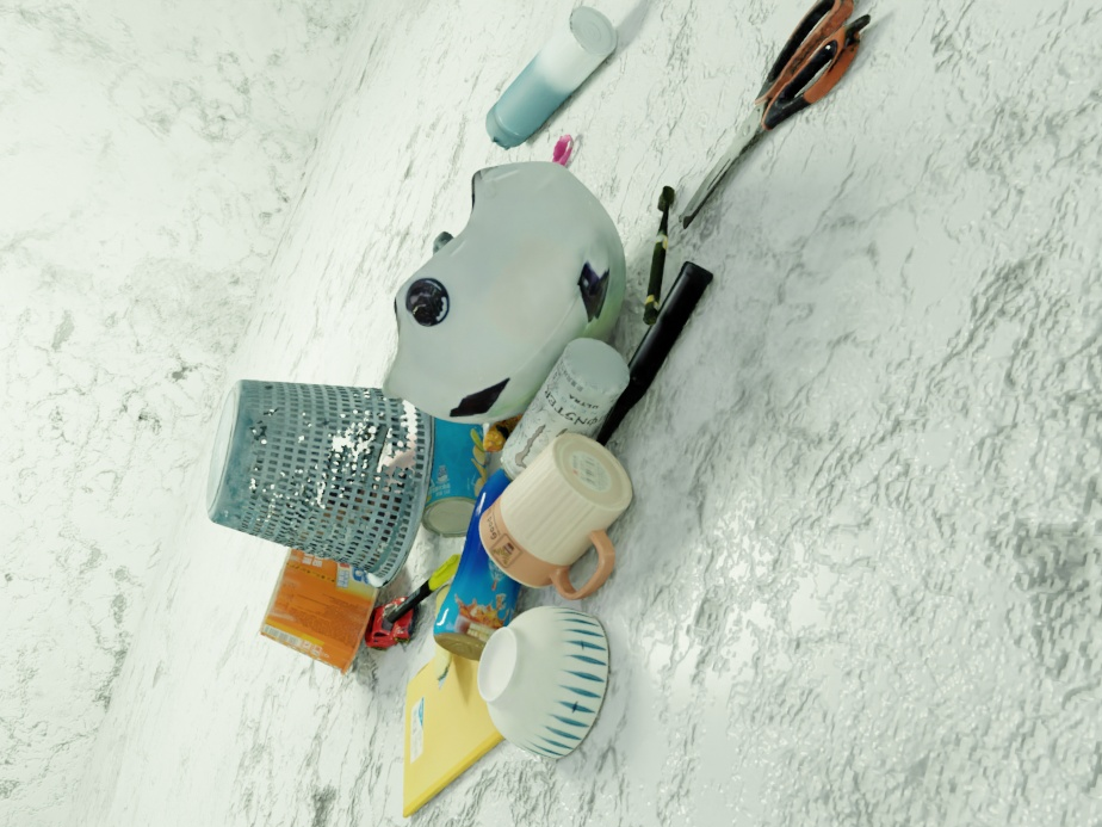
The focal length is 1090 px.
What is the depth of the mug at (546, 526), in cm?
88.1
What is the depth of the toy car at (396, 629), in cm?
120.4
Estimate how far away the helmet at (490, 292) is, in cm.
97.4
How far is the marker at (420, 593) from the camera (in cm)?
114.1
